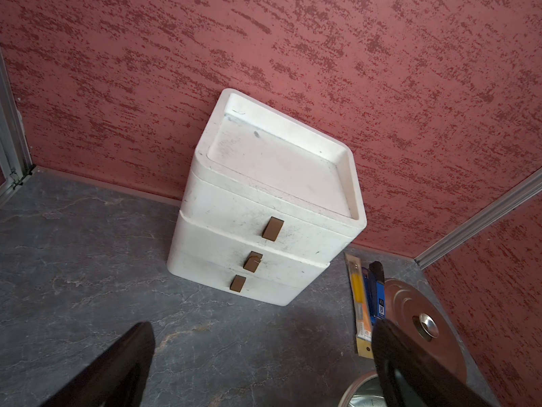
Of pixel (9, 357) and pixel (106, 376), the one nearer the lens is pixel (106, 376).
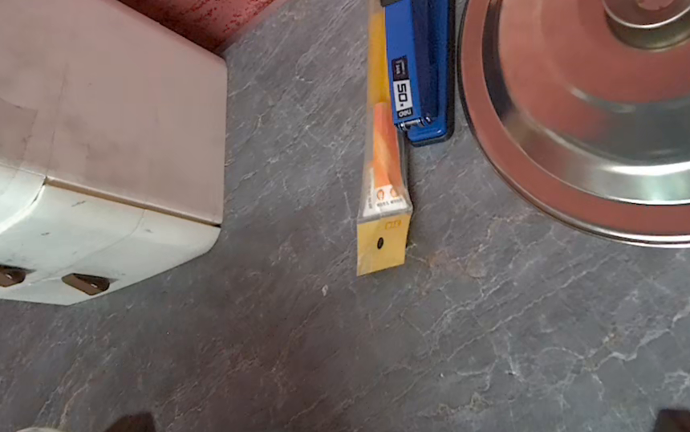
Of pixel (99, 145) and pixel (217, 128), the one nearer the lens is pixel (99, 145).
